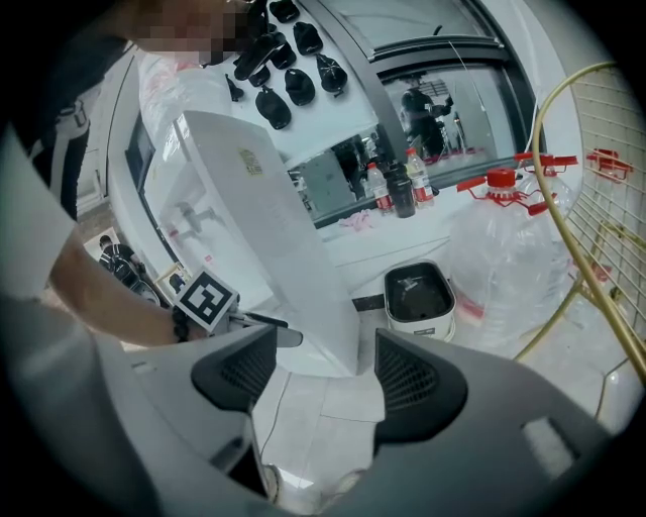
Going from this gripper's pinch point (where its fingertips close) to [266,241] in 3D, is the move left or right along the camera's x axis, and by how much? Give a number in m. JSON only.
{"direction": "left", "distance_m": 0.106}

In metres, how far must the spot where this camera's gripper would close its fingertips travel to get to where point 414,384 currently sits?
0.073

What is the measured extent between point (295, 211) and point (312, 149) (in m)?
0.552

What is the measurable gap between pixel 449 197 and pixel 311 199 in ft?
2.467

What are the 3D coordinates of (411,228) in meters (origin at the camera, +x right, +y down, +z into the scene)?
(0.300, -0.089, 0.497)

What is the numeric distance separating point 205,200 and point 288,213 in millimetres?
194

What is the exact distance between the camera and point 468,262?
266mm

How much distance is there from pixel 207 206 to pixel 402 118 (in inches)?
34.25

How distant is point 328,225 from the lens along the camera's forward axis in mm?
856

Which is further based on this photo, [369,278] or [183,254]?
[369,278]

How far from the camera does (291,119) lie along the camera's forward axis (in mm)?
668

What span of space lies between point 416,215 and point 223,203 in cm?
57.9

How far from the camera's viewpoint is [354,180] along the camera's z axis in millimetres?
832

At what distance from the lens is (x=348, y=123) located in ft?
2.076

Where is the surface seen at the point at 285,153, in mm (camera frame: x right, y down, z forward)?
(-236, -577, 779)

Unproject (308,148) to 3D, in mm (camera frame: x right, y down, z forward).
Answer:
(-97, -576, 743)

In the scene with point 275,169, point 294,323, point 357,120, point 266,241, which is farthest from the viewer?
point 357,120

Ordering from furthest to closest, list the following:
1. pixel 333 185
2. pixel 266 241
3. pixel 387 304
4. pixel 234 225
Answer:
pixel 333 185, pixel 387 304, pixel 266 241, pixel 234 225

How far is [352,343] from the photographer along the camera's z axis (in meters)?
0.520

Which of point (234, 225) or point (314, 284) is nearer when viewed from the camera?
point (234, 225)

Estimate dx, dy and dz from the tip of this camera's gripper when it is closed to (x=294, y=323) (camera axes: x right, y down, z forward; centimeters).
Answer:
(-6.4, 10.3, 21.6)

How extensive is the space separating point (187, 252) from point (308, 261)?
336 mm

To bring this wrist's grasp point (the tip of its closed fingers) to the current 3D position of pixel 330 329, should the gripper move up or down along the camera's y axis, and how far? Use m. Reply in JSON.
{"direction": "down", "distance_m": 0.159}

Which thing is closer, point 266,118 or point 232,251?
point 232,251

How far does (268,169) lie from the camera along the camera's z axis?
34.6 centimetres

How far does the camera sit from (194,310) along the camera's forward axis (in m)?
0.153

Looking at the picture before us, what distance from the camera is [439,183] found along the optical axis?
2.033ft
